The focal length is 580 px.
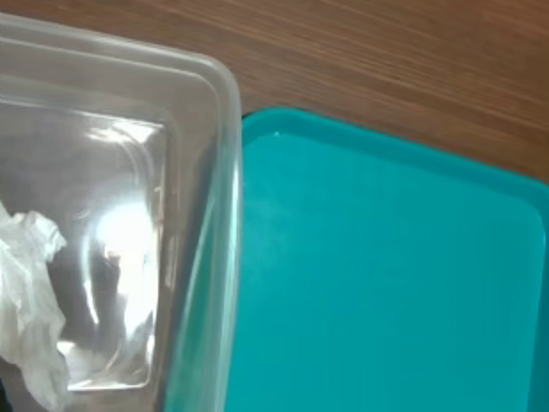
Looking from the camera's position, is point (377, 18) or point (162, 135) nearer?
point (162, 135)

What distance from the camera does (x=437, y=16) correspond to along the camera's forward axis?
17.49 inches

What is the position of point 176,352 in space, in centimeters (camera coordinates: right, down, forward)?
(-5.8, 8.7, 34.7)

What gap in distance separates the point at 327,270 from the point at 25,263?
190mm

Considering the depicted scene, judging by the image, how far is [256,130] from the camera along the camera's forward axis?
37.6cm

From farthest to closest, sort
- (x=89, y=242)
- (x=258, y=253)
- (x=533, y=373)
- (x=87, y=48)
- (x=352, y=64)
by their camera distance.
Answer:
(x=533, y=373)
(x=352, y=64)
(x=258, y=253)
(x=89, y=242)
(x=87, y=48)

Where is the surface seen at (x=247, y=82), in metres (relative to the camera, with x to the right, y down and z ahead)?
(-0.018, -0.082, 0.384)

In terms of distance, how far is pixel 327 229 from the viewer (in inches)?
15.56

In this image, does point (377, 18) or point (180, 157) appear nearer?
point (180, 157)

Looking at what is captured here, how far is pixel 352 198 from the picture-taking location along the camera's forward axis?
40.4 cm

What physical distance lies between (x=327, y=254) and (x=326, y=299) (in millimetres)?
30

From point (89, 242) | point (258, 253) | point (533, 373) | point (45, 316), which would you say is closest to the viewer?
point (45, 316)

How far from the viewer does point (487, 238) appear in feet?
1.457

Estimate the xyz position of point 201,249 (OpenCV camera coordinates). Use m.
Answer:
(-0.035, 0.021, 0.277)

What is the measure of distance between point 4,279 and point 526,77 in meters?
0.417

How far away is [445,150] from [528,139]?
0.284 feet

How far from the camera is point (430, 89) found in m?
0.437

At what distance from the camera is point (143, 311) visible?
13.68 inches

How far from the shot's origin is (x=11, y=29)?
238 millimetres

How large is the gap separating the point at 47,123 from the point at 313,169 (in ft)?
0.558

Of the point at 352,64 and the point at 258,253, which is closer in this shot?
the point at 258,253

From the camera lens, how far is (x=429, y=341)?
420mm

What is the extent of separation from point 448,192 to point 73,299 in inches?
10.77
